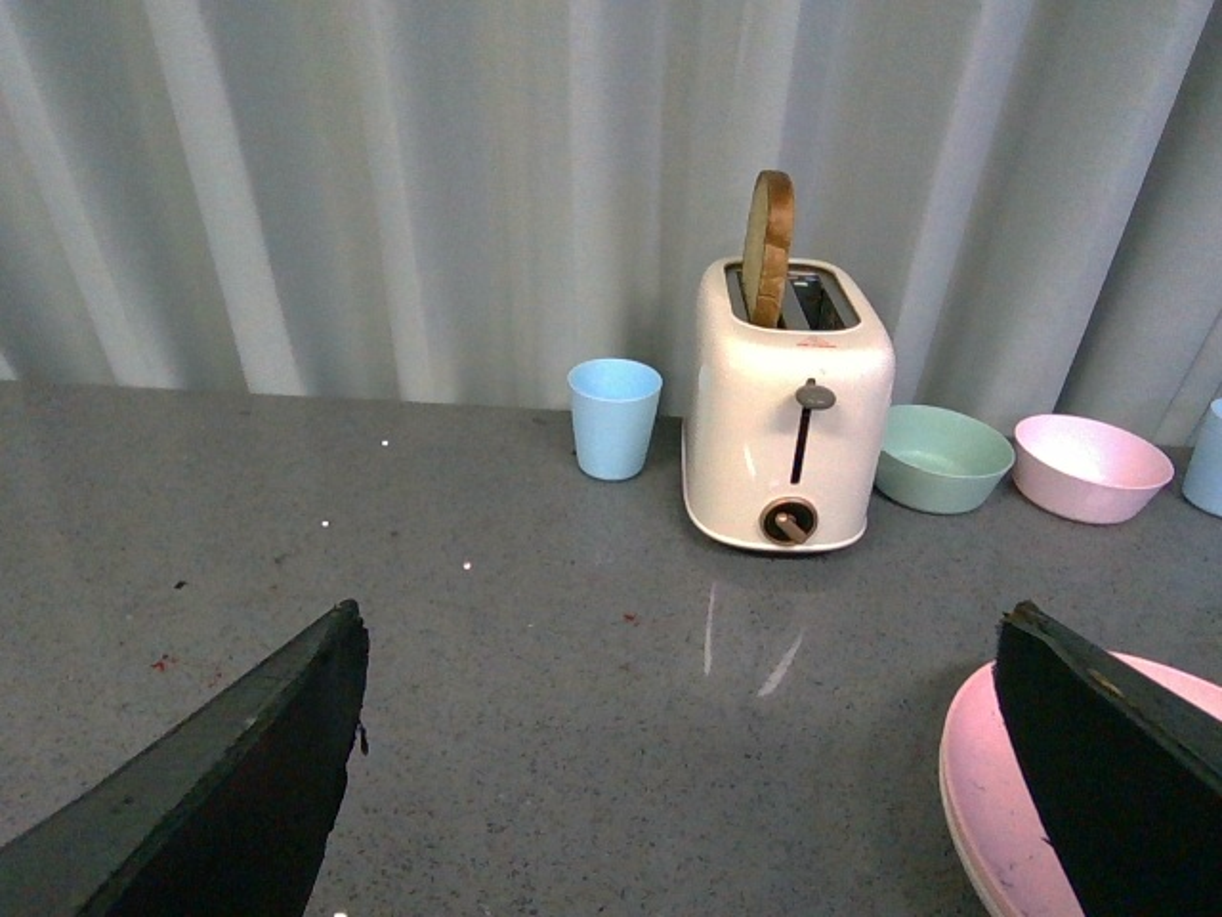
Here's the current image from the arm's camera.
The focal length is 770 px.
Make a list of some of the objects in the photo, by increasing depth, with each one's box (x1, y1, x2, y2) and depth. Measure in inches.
- cream toaster: [682, 260, 894, 552], 19.0 in
- brown bread slice: [743, 170, 794, 329], 19.4 in
- blue cup: [567, 359, 663, 481], 23.0 in
- blue cup: [1182, 399, 1222, 516], 24.8 in
- pink bowl: [1014, 415, 1174, 523], 25.8 in
- green bowl: [874, 405, 1016, 514], 26.1 in

